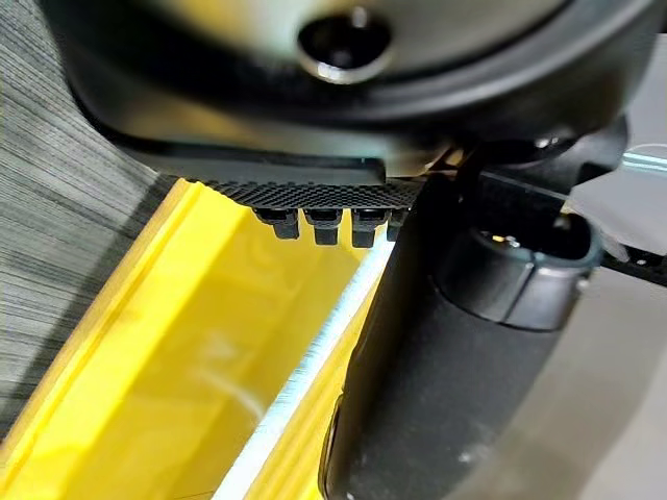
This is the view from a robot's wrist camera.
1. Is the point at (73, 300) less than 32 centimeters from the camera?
no
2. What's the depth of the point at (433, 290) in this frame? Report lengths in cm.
6.8 centimeters
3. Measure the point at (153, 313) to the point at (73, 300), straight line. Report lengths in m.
0.224 meters
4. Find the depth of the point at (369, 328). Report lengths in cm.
8.7 centimeters
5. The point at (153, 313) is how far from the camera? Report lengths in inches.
19.6 inches
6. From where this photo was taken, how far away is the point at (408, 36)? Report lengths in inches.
1.7 inches
